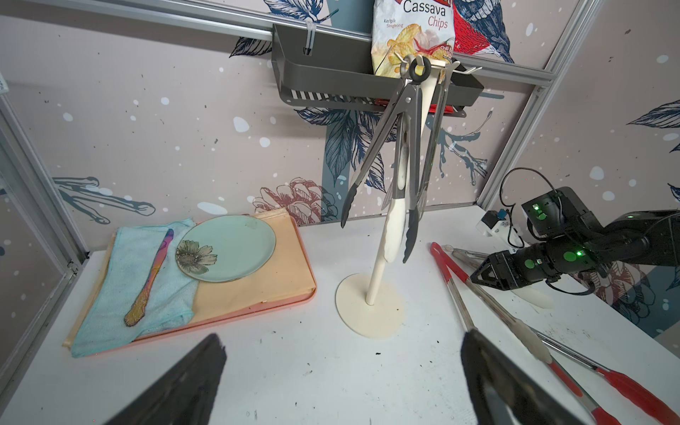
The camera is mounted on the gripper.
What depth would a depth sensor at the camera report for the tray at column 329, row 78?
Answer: 14.1 in
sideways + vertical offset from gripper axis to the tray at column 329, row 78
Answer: Left: 0.5 in, up: 3.5 in
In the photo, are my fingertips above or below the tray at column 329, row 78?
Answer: Below
